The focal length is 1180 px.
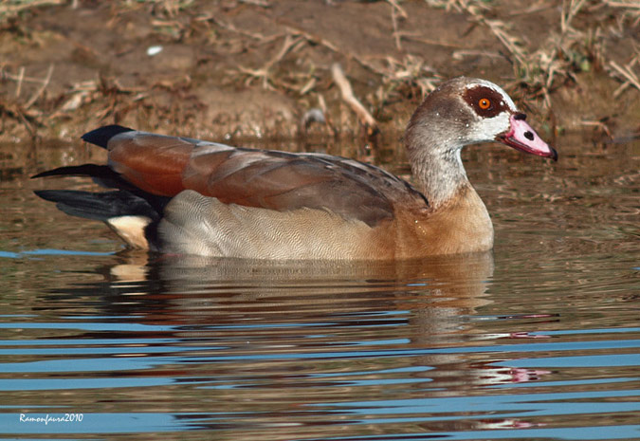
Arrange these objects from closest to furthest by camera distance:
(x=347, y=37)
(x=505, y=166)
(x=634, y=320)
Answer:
(x=634, y=320) → (x=505, y=166) → (x=347, y=37)

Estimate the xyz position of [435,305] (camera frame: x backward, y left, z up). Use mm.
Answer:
(-6598, -647, -477)

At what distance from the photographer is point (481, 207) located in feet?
28.0

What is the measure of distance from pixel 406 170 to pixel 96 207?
3.40 meters

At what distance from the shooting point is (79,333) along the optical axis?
6066 millimetres

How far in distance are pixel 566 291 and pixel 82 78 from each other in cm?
812

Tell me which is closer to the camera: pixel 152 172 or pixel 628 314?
pixel 628 314

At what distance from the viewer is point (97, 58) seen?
1381cm

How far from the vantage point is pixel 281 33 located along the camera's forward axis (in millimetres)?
13789

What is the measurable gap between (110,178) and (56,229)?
870 mm

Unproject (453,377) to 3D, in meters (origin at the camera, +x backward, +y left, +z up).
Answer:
(-5.06, -0.57, -0.68)

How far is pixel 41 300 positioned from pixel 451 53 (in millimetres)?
7837

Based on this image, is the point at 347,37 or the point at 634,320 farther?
the point at 347,37

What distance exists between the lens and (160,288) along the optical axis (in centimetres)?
739

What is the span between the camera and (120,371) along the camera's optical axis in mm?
5293

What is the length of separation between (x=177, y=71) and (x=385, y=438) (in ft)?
32.0

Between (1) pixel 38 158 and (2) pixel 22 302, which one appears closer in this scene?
(2) pixel 22 302

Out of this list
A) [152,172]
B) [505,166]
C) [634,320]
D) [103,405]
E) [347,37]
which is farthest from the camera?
[347,37]

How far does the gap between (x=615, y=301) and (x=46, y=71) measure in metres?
8.77

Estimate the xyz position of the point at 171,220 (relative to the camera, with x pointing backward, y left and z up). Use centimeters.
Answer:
(-859, 108, 0)

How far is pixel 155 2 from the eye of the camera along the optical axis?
46.2ft

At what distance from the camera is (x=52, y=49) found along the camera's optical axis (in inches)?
549

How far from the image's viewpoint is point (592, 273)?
731 centimetres
